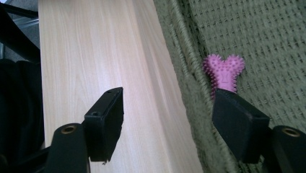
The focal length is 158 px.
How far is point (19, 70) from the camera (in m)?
0.387
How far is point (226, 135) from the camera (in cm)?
8.4
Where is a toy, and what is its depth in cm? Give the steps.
Pixel: (224, 70)
Edge pixels: (210, 77), (244, 67)
Apparent span = √((244 − 210)² + (77 − 67)²) = 35 px
Physical span ≈ 5.0 cm
Distance from the camera = focal length × physical span ÷ apparent span = 158 × 5.0 ÷ 35 = 22.6 cm
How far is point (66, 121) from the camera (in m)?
0.263
